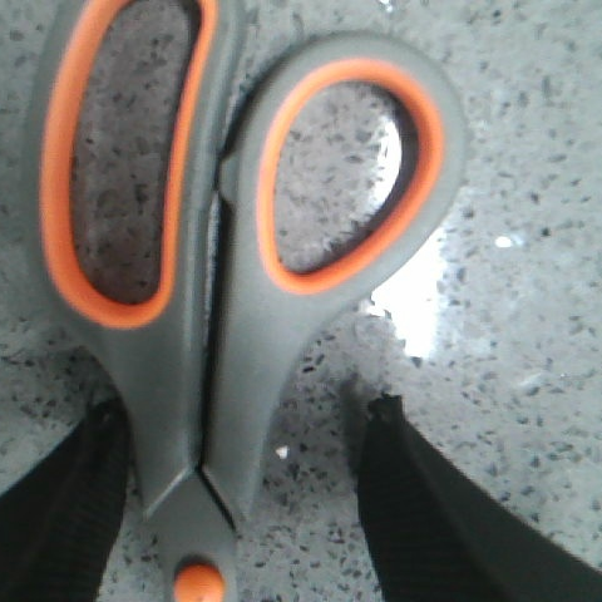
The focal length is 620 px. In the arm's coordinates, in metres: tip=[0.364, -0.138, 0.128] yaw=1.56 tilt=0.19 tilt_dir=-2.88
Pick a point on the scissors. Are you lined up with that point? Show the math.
Scissors: at (201, 383)
Spot straight below the gripper: (249, 438)
Error right in the picture: about -0.010 m
Error up in the picture: about 0.011 m
Picture right, in the arm's axes = (cos(yaw), sin(yaw)) = (cos(1.56), sin(1.56)) = (0.011, 1.000)
Picture up, in the arm's axes = (-sin(yaw), cos(yaw)) = (-1.000, 0.011)
Move = error right * picture right + error up * picture up = -0.010 * (0.011, 1.000) + 0.011 * (-1.000, 0.011) = (-0.011, -0.010) m
Target = tip + move = (0.364, -0.138) + (-0.011, -0.010) = (0.353, -0.148) m
Length of the move = sqrt((-0.011)^2 + (-0.010)^2) = 0.015 m
Lined up (within 0.02 m)? 0.015 < 0.02, so yes
